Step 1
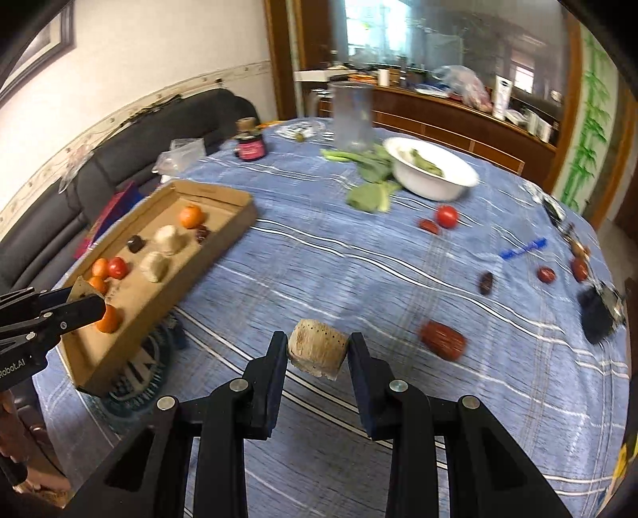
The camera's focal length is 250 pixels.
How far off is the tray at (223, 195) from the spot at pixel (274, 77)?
~1336 mm
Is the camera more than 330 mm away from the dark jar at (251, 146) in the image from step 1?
Yes
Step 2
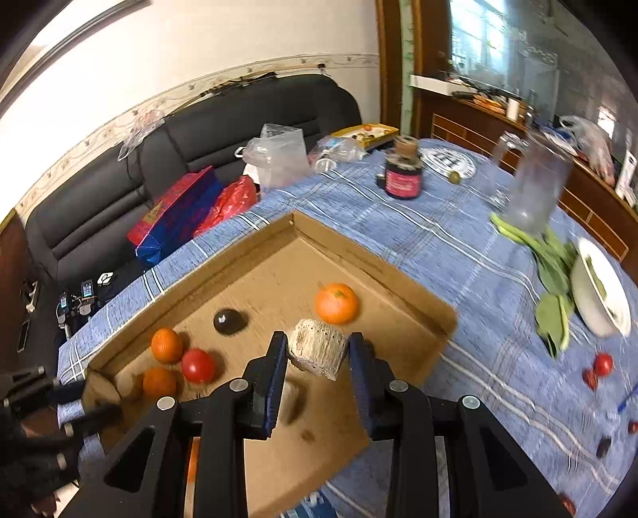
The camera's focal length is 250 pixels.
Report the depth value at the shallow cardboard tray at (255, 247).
~258 mm
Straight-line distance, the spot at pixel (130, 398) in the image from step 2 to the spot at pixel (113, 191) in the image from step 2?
~959 mm
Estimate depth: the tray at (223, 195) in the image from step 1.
~312 mm
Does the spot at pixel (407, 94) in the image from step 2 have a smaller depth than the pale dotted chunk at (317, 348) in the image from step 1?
No
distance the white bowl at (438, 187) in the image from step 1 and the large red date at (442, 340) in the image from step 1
~220 mm
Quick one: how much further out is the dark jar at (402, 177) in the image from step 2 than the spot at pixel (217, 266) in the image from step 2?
~65 mm
